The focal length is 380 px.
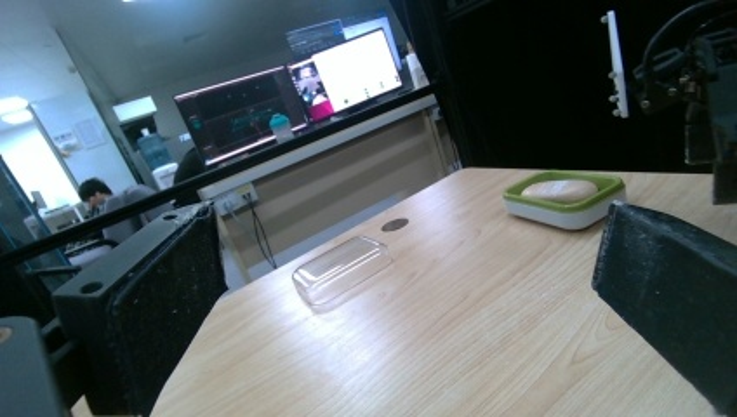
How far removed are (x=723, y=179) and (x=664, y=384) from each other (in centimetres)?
16.9

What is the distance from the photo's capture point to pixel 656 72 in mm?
294

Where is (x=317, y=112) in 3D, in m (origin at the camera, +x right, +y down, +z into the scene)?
(-0.265, -0.498, 1.940)

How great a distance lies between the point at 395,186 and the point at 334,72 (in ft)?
2.243

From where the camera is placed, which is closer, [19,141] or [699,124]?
[699,124]

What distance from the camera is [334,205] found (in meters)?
1.701

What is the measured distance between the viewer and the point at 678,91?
29.1 cm

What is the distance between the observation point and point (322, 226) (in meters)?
1.698

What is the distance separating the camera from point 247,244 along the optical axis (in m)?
1.587

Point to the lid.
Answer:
(341, 268)

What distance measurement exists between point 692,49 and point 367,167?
4.762ft

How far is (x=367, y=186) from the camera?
173.9 cm

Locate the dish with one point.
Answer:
(565, 200)

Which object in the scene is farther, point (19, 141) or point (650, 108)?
point (19, 141)

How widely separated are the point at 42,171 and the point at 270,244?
304.5 centimetres

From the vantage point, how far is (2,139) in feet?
10.812

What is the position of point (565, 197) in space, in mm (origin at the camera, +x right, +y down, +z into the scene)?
(238, -14, 455)

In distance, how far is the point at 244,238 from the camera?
1576mm
